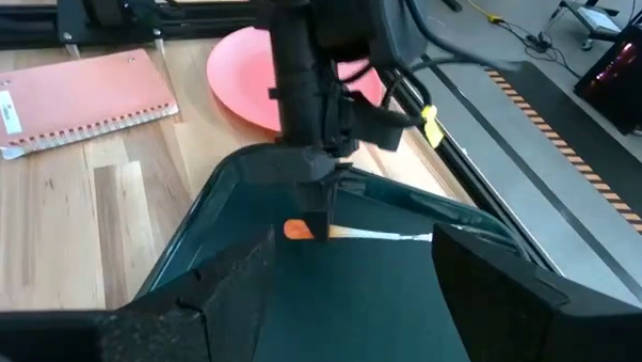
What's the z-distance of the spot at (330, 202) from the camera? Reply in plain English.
The camera depth at the spot at (330, 202) is 12.6in.
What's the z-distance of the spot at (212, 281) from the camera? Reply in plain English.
The camera depth at the spot at (212, 281) is 2.6in.
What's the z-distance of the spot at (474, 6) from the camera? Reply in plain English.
The camera depth at the spot at (474, 6) is 115.6in.
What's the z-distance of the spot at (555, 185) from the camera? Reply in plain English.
The camera depth at the spot at (555, 185) is 71.3in.
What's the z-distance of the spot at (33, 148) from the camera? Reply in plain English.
The camera depth at the spot at (33, 148) is 14.0in.
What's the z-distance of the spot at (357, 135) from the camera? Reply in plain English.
The camera depth at the spot at (357, 135) is 11.4in.
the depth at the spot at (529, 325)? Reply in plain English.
Along the camera's viewing axis, the spot at (529, 325) is 2.5in out.
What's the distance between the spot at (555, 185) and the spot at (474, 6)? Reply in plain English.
The segment joining the spot at (555, 185) and the spot at (474, 6) has a length of 74.6in.
